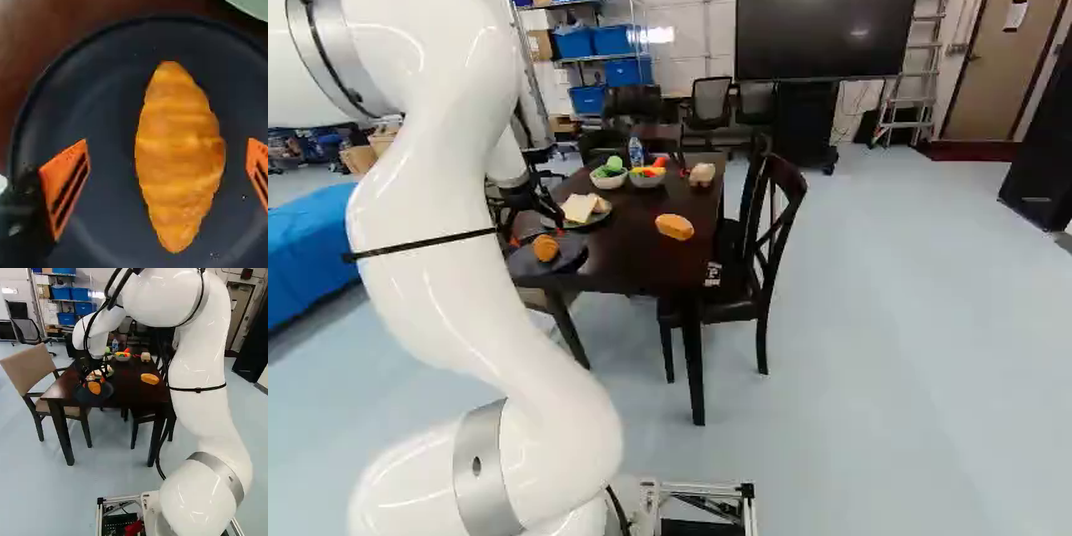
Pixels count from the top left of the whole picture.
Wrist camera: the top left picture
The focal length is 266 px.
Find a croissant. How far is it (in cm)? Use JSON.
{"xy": [179, 158], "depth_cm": 17.8}
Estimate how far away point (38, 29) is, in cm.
23.4
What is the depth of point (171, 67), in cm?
20.1
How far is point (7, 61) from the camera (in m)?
0.234
